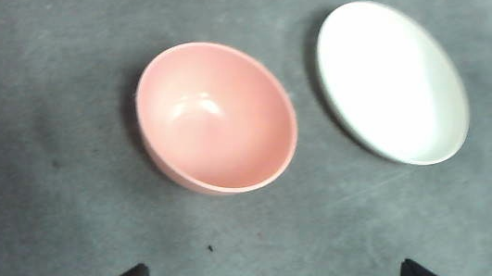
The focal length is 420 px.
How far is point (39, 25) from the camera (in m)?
0.326
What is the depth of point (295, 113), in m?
0.412
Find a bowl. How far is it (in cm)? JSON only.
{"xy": [217, 120], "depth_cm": 36.1}
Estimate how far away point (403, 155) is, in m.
0.447
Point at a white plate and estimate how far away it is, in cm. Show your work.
Position in the image: (394, 89)
Edge pixels: (326, 19), (457, 150)
Apparent size = √((457 - 326)² + (150 - 19)²) = 185 px
Real size ≈ 20.3 cm
Depth = focal length · real size / apparent size = 420 · 20.3 / 185 = 46.1 cm
